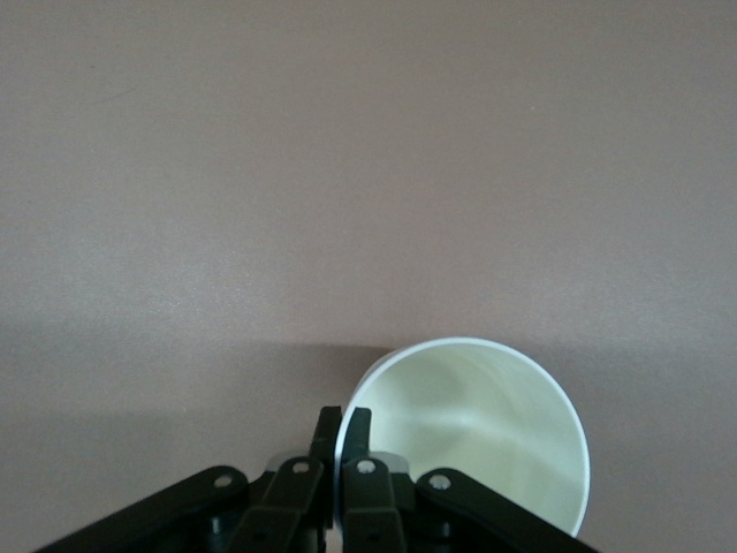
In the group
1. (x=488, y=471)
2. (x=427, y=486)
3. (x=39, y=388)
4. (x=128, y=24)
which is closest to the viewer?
(x=427, y=486)

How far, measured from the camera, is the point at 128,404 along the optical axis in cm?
21.8

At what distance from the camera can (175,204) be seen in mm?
230

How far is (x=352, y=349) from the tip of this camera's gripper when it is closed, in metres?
0.070

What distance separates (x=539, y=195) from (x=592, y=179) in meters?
0.033

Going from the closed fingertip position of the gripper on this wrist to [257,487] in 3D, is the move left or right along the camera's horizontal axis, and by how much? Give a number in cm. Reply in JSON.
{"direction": "left", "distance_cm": 2.0}

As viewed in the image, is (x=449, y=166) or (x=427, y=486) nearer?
(x=427, y=486)

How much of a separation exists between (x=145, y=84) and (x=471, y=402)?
23.2cm

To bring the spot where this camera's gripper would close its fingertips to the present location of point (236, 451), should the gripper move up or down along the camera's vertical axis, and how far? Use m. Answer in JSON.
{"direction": "down", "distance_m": 0.021}

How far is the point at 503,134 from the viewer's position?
248 millimetres

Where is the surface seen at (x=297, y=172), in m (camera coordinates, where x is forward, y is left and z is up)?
(0.237, 0.039, 0.058)

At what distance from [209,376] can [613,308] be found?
8.49 inches

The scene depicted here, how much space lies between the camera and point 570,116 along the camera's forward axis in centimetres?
25.2

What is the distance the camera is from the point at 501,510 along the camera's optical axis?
0.327 feet

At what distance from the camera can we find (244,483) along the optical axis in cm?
11.2

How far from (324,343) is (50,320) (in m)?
0.136

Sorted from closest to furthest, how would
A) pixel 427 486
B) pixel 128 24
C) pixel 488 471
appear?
pixel 427 486
pixel 488 471
pixel 128 24

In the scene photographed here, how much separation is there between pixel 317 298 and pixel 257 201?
60 mm

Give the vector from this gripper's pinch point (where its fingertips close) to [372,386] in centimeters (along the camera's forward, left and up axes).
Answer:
(4.2, -1.1, 1.4)

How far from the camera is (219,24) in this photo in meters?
0.243

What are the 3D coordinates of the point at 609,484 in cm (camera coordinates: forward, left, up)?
(23.1, -12.4, -10.6)

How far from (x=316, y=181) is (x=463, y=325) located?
109mm

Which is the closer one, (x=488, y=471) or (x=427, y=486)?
(x=427, y=486)

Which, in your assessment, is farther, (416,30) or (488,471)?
(416,30)

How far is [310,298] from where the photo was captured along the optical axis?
0.754 feet

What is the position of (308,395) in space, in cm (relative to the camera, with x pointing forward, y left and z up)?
(22.4, 3.2, -5.7)

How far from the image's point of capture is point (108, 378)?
21.8 cm
